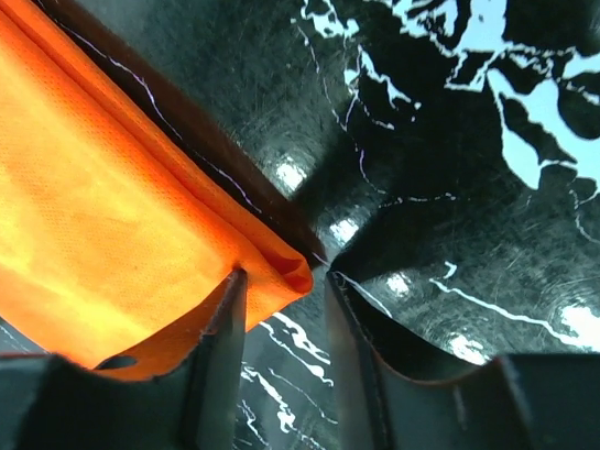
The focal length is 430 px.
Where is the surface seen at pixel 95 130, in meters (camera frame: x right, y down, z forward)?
(-0.065, -0.030, 0.135)

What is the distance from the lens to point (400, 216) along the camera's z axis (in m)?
0.125

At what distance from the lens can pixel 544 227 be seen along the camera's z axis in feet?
0.358

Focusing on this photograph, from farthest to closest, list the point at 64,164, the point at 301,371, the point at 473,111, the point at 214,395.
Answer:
the point at 301,371, the point at 64,164, the point at 473,111, the point at 214,395

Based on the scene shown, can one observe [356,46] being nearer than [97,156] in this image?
Yes

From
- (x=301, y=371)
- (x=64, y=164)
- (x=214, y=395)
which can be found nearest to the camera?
(x=214, y=395)

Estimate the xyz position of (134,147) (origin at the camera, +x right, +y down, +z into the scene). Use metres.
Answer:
(-0.053, -0.025, 0.137)

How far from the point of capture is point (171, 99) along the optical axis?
134 mm

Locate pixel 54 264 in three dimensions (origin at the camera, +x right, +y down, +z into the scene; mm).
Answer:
(-110, 18, 188)

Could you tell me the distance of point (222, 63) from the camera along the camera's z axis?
119 mm

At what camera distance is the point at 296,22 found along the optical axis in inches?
4.12

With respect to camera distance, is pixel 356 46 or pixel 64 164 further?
pixel 64 164

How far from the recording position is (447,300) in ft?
0.444

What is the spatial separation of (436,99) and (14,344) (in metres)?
0.394

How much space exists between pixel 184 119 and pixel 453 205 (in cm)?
8.5

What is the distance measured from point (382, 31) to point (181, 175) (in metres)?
0.078

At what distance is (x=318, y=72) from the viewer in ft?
0.360

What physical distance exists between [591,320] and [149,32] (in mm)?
148

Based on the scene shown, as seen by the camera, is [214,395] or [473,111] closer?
[214,395]

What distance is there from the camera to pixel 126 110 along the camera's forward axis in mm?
136

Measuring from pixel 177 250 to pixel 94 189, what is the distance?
1.52 inches

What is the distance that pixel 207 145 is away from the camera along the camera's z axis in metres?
0.139
